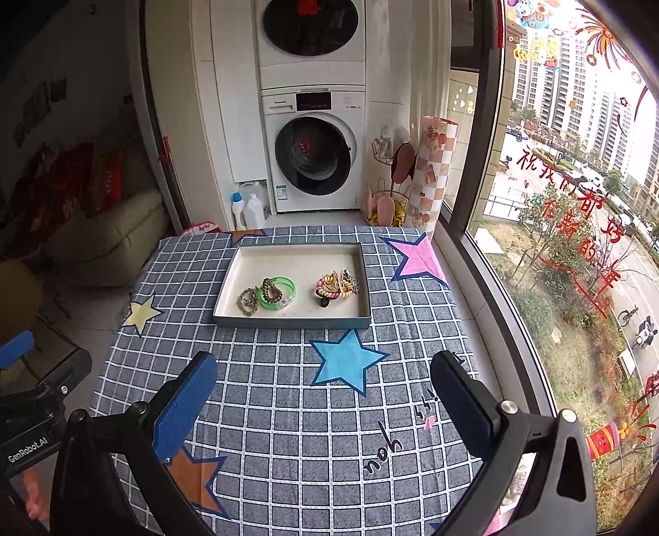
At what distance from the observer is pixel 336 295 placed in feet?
1.596

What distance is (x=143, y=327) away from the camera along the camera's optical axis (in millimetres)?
455

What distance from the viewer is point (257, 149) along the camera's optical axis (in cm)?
138.3

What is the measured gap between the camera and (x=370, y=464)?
0.945 feet

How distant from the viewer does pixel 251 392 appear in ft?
1.218

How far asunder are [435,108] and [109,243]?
5.948 feet

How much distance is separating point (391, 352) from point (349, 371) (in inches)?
3.19

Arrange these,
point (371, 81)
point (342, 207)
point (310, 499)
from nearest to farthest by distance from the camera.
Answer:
1. point (310, 499)
2. point (371, 81)
3. point (342, 207)

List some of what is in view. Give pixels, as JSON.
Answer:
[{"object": "brownish bracelet", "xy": [247, 301]}]

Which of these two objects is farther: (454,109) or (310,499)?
(454,109)

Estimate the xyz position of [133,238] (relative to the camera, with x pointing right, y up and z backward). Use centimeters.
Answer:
(-99.0, 22.7, -104.1)

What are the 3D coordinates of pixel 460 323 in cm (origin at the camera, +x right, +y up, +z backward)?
(27.2, -8.4, -44.5)

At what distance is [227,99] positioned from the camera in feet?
3.685

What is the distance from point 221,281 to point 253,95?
1216 millimetres

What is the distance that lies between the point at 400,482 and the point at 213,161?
1.454m

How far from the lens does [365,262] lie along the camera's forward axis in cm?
57.1

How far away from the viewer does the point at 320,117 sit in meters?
1.231

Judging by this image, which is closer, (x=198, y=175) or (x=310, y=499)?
(x=310, y=499)
